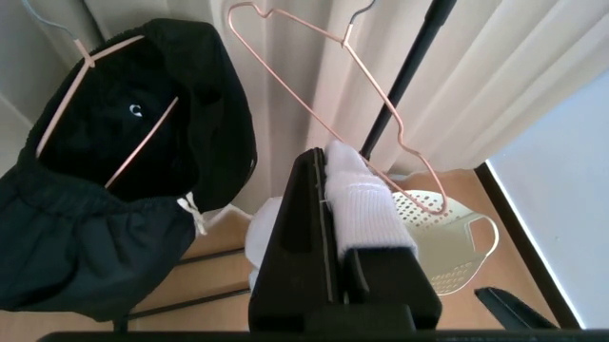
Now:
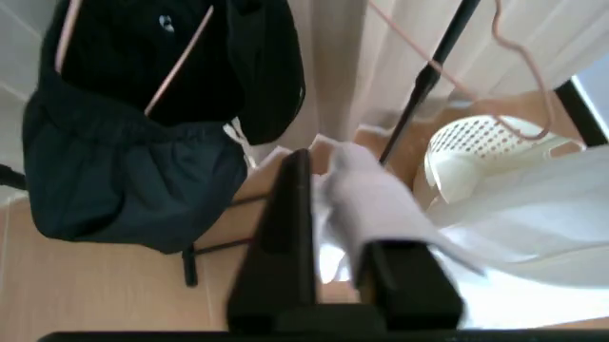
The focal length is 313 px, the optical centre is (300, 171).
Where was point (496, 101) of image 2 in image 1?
[427, 176]
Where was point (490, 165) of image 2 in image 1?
[423, 234]
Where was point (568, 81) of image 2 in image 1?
[484, 163]
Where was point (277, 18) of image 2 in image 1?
[234, 104]
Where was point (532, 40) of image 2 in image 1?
[450, 130]
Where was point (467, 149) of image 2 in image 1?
[403, 218]
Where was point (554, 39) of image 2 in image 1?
[467, 131]
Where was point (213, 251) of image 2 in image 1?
[147, 315]
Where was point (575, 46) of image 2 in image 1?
[483, 137]
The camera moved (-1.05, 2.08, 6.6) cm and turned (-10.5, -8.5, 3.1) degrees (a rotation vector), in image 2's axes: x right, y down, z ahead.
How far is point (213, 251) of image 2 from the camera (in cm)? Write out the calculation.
In image 1: (147, 315)
Lens distortion: small
With the camera's turn undone = (147, 315) rotated by (10.5, 8.5, -3.1) degrees = (214, 250)
Disparity in x = 214 − 213 = 1 px, too small to triangulate
Depth by eye ≈ 127.0 cm
